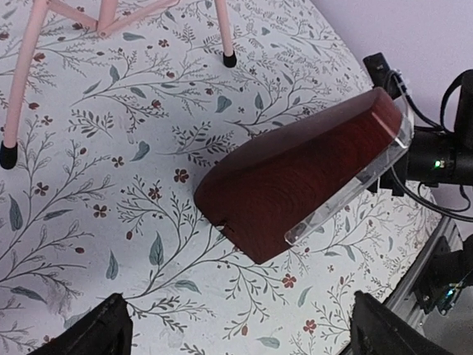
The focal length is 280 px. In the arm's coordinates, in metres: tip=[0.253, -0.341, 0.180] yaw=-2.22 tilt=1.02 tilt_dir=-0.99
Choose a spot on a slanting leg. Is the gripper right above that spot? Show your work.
Slanting leg: at (8, 146)
Where the gripper would land: (152, 304)
Gap right in the picture ≈ -0.158 m
Gap up in the picture ≈ 0.110 m
Picture right, in the arm's axes = (cos(yaw), sin(yaw)) = (cos(-2.22), sin(-2.22)) = (-0.605, -0.797)
Picture up, in the arm's axes = (-sin(yaw), cos(yaw)) = (0.797, -0.605)
Move = gap right × picture right + gap up × picture up = -0.158 × (-0.605, -0.797) + 0.110 × (0.797, -0.605) = (0.183, 0.059) m
Goal = tip + move = (0.253, -0.341) + (0.183, 0.059) = (0.436, -0.282) m
Distance to move = √(0.183² + 0.059²) = 0.192 m
Lined up (within 0.02 m)? 0.192 ≥ 0.02, so no
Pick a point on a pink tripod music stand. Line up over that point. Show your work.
Pink tripod music stand: at (105, 24)
Where the gripper would land: (152, 304)
Gap right in the picture ≈ -0.110 m
Gap up in the picture ≈ 0.274 m
Picture right, in the arm's axes = (cos(yaw), sin(yaw)) = (cos(-2.22), sin(-2.22)) = (-0.605, -0.797)
Picture up, in the arm's axes = (-sin(yaw), cos(yaw)) = (0.797, -0.605)
Move = gap right × picture right + gap up × picture up = -0.110 × (-0.605, -0.797) + 0.274 × (0.797, -0.605) = (0.285, -0.078) m
Goal = tip + move = (0.253, -0.341) + (0.285, -0.078) = (0.538, -0.419) m
Distance to move = √(0.285² + (-0.078)²) = 0.295 m
Lined up already (within 0.02 m)? 0.295 ≥ 0.02, so no
